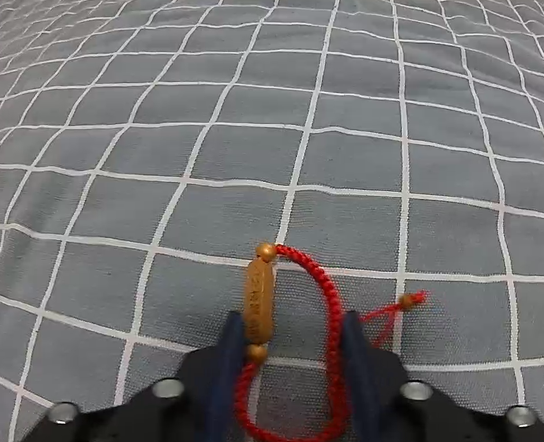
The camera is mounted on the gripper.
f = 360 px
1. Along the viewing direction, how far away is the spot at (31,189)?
16.2 cm
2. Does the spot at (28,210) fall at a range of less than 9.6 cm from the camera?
No
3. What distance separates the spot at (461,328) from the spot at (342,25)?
21.7 cm
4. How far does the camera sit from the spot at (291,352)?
11.4 cm
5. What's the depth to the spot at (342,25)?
22.9 cm
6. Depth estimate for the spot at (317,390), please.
10.6 cm
